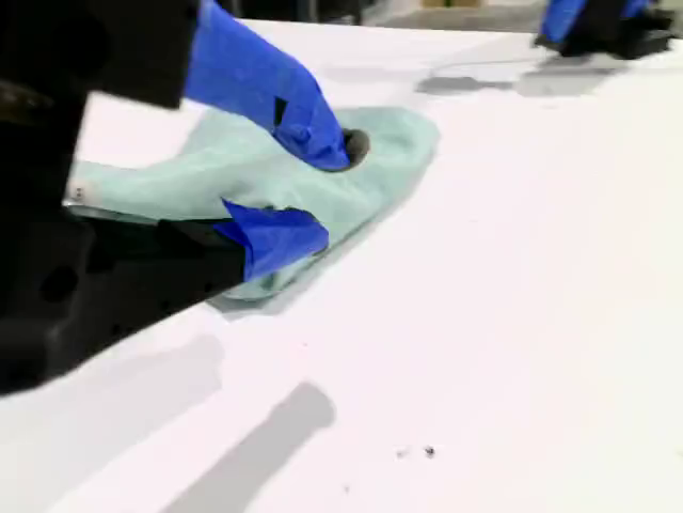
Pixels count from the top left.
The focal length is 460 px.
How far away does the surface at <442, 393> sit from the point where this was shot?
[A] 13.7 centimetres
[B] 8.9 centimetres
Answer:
A
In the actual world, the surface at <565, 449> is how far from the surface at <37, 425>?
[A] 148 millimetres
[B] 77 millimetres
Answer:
A
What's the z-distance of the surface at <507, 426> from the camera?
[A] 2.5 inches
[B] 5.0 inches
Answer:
B
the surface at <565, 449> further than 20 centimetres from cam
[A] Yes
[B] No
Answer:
B
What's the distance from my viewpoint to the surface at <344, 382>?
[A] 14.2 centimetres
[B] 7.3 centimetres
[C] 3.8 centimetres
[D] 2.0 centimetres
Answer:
A
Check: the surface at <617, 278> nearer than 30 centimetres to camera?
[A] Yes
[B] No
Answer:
A
